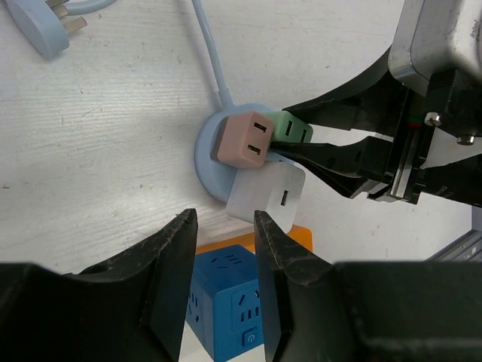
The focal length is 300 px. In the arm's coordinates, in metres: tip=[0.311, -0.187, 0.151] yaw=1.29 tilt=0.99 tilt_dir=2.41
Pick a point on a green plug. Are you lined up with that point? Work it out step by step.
Green plug: at (291, 130)
Going straight down, the gripper lands at: (146, 198)
Gap right in the image ≈ 0.098 m
Gap up in the image ≈ 0.058 m
Image right, in the arm's axes = (cos(yaw), sin(yaw)) = (cos(1.29), sin(1.29)) = (0.277, 0.961)
Image up, in the arm's axes = (-sin(yaw), cos(yaw)) = (-0.961, 0.277)
Move = gap right · image right + gap up · image up = 0.098 · (0.277, 0.961) + 0.058 · (-0.961, 0.277) = (-0.029, 0.110) m
Target = tip + move = (0.311, -0.187) + (-0.029, 0.110) = (0.282, -0.077) m
Distance to move = √((-0.029)² + 0.110²) = 0.114 m
Lined up (within 0.02 m)? 0.114 ≥ 0.02, so no
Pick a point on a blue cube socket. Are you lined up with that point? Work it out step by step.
Blue cube socket: at (223, 316)
Going straight down, the gripper lands at: (146, 198)
Gap right in the image ≈ 0.026 m
Gap up in the image ≈ -0.077 m
Image right, in the arm's axes = (cos(yaw), sin(yaw)) = (cos(1.29), sin(1.29)) = (0.277, 0.961)
Image up, in the arm's axes = (-sin(yaw), cos(yaw)) = (-0.961, 0.277)
Move = gap right · image right + gap up · image up = 0.026 · (0.277, 0.961) + (-0.077) · (-0.961, 0.277) = (0.081, 0.004) m
Target = tip + move = (0.311, -0.187) + (0.081, 0.004) = (0.392, -0.183) m
Distance to move = √(0.081² + 0.004²) = 0.081 m
Lined up (within 0.02 m)? 0.081 ≥ 0.02, so no
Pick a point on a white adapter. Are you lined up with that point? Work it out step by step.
White adapter: at (269, 188)
Going straight down, the gripper lands at: (146, 198)
Gap right in the image ≈ 0.071 m
Gap up in the image ≈ 0.010 m
Image right, in the arm's axes = (cos(yaw), sin(yaw)) = (cos(1.29), sin(1.29)) = (0.277, 0.961)
Image up, in the arm's axes = (-sin(yaw), cos(yaw)) = (-0.961, 0.277)
Move = gap right · image right + gap up · image up = 0.071 · (0.277, 0.961) + 0.010 · (-0.961, 0.277) = (0.010, 0.071) m
Target = tip + move = (0.311, -0.187) + (0.010, 0.071) = (0.321, -0.116) m
Distance to move = √(0.010² + 0.071²) = 0.072 m
Lined up (within 0.02 m)? 0.072 ≥ 0.02, so no
